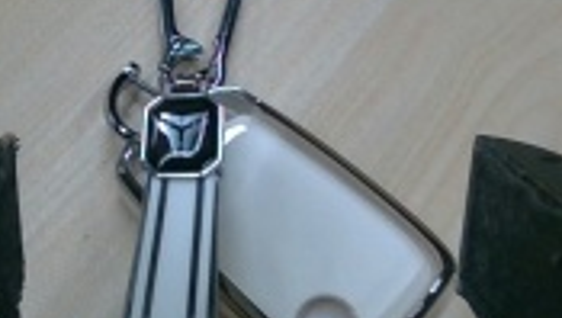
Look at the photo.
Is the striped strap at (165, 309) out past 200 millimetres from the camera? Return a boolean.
False

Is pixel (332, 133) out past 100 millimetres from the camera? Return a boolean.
True

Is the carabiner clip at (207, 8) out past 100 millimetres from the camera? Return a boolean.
True

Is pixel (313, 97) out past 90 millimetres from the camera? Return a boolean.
True

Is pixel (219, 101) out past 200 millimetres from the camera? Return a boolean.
False

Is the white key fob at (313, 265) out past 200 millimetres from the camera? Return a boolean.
False

